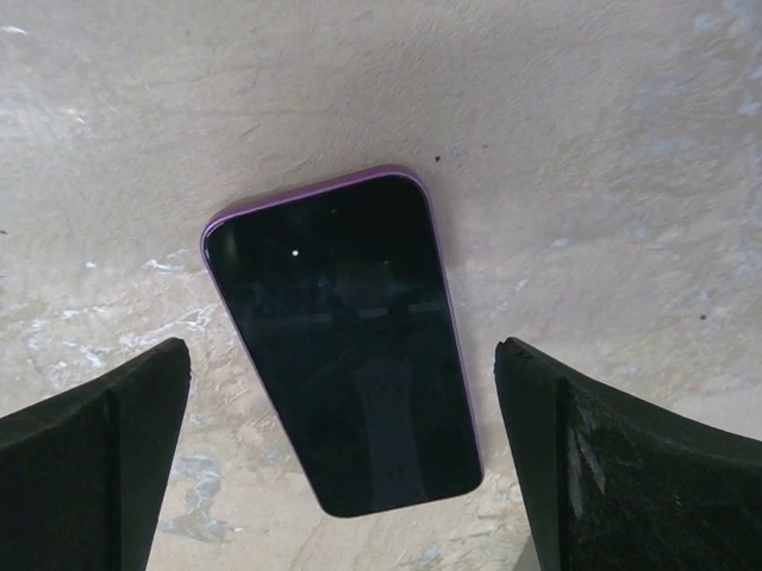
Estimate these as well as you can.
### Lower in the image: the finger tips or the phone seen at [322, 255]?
the finger tips

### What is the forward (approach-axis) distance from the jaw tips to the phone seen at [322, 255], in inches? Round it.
1 in

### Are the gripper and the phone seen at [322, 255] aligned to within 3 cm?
yep

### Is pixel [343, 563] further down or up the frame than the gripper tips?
down

